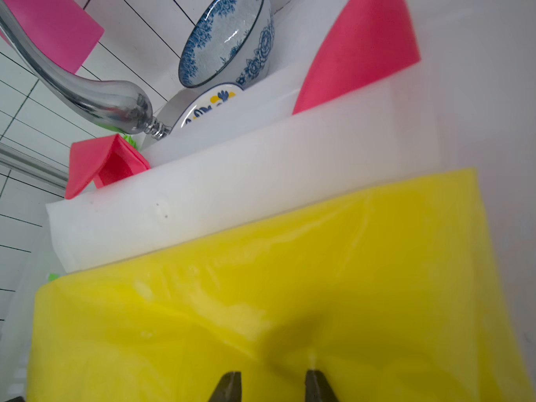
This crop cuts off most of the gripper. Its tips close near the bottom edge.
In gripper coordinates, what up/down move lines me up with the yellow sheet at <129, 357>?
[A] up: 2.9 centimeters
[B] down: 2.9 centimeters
[B]
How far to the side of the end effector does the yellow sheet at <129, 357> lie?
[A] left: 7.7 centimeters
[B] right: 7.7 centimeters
[A]
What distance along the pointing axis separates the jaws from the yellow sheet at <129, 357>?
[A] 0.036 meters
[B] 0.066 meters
[A]
